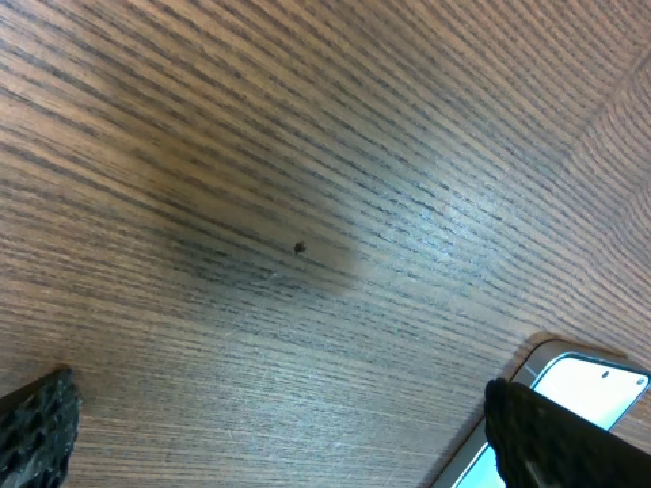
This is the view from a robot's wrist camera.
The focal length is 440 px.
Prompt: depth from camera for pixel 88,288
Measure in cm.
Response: Looks like 8.5 centimetres.

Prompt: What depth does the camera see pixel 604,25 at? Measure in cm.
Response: Close to 10.8 centimetres.

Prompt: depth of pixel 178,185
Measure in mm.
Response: Roughly 84 millimetres.

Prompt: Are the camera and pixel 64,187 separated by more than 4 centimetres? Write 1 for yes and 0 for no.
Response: 1

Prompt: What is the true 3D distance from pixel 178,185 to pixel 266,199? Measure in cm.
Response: 1.9 centimetres or so.

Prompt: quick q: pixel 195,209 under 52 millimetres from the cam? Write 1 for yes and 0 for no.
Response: 0

